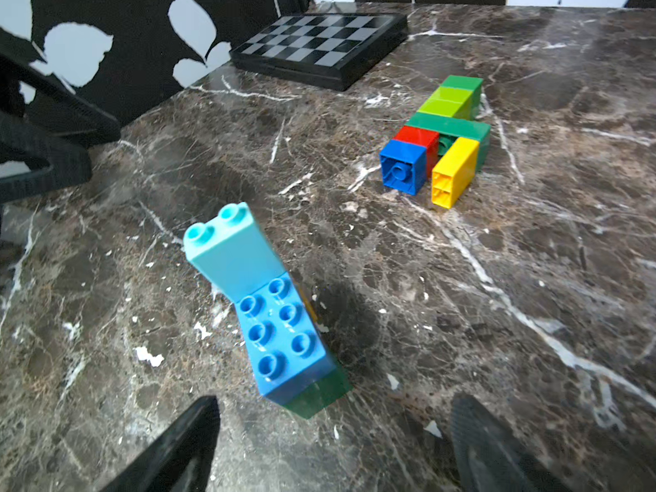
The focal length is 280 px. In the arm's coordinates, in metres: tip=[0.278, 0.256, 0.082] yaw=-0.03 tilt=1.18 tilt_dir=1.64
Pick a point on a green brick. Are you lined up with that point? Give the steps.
Green brick: at (331, 388)
Where the gripper would land if it went straight down: (360, 444)
Gap right in the picture ≈ -0.012 m
Gap up in the picture ≈ 0.021 m
Picture right, in the arm's axes = (cos(yaw), sin(yaw)) = (cos(-0.03), sin(-0.03)) = (1.000, -0.030)
Picture up, in the arm's axes = (-sin(yaw), cos(yaw)) = (0.030, 1.000)
Move = gap right × picture right + gap up × picture up = -0.012 × (1.000, -0.030) + 0.021 × (0.030, 1.000) = (-0.011, 0.021) m
New position = tip + move = (0.278, 0.256) + (-0.011, 0.021) = (0.267, 0.277) m
Distance to move = √((-0.011)² + 0.021²) = 0.024 m
Lined up (within 0.02 m)? 0.024 ≥ 0.02, so no
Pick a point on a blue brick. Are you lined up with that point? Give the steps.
Blue brick: at (228, 248)
Where the gripper would land if it went straight down: (360, 444)
Gap right in the picture ≈ -0.042 m
Gap up in the picture ≈ 0.056 m
Picture right, in the arm's axes = (cos(yaw), sin(yaw)) = (cos(-0.03), sin(-0.03)) = (1.000, -0.030)
Picture up, in the arm's axes = (-sin(yaw), cos(yaw)) = (0.030, 1.000)
Move = gap right × picture right + gap up × picture up = -0.042 × (1.000, -0.030) + 0.056 × (0.030, 1.000) = (-0.040, 0.057) m
New position = tip + move = (0.278, 0.256) + (-0.040, 0.057) = (0.238, 0.313) m
Distance to move = √((-0.040)² + 0.057²) = 0.070 m
Lined up (within 0.02 m)? 0.070 ≥ 0.02, so no
